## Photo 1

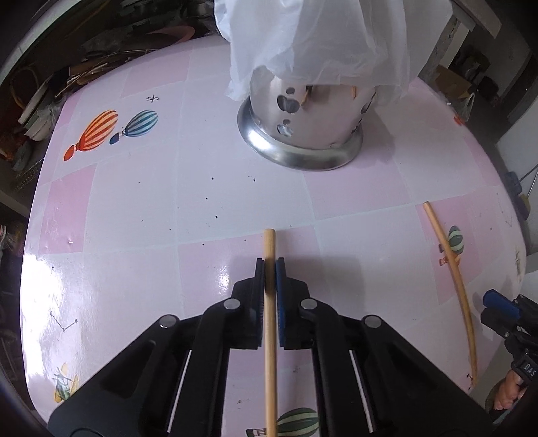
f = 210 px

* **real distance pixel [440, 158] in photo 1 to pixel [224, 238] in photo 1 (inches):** 10.1
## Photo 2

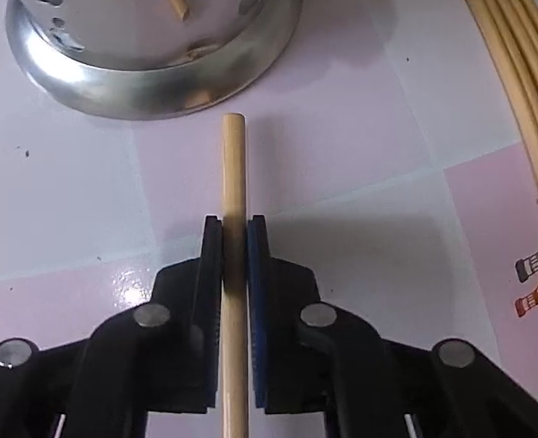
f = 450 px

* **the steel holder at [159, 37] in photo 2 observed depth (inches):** 4.7
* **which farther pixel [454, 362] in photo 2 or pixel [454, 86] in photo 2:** pixel [454, 86] in photo 2
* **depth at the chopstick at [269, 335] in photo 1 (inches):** 4.5
